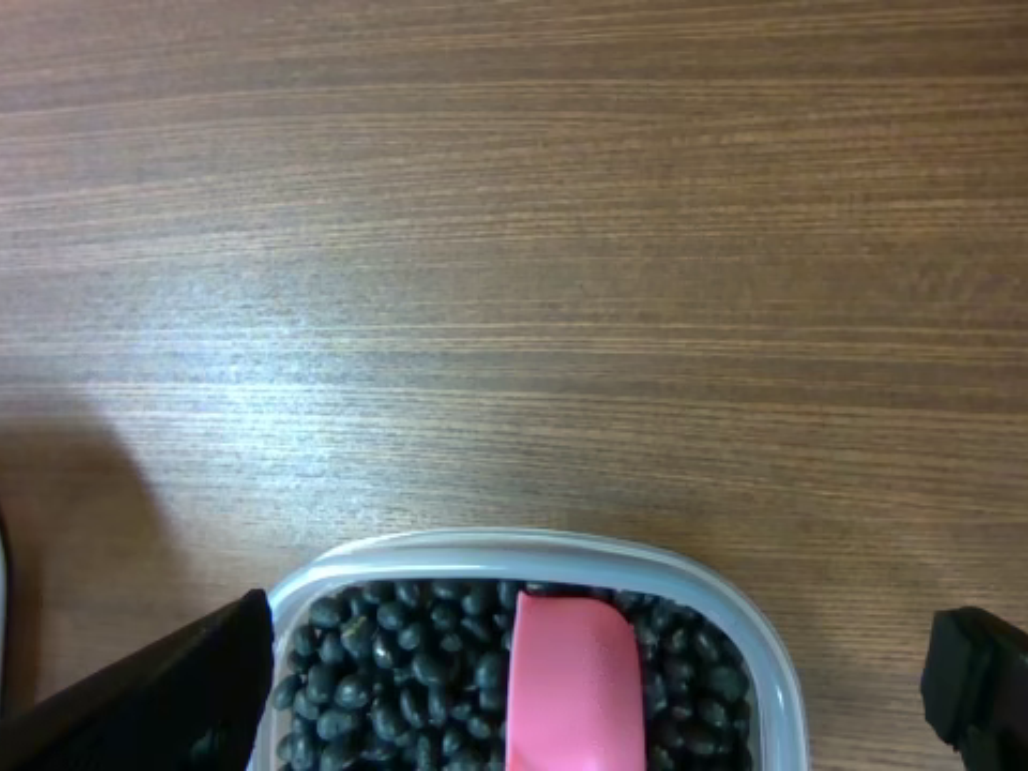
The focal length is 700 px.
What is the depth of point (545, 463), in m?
0.263
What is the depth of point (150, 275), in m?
0.311
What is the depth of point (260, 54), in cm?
31.0
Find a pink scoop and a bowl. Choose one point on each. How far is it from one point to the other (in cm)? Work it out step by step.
Pink scoop: at (577, 720), depth ≈ 17.7 cm
Bowl: at (472, 553), depth ≈ 19.3 cm
Difference across the image ≈ 4.9 cm
Depth difference = 19.3 − 17.7 = 1.6 cm
Straight-line distance = √(difference across the image² + depth difference²) = √(4.9² + 1.6²) = 5.2 cm
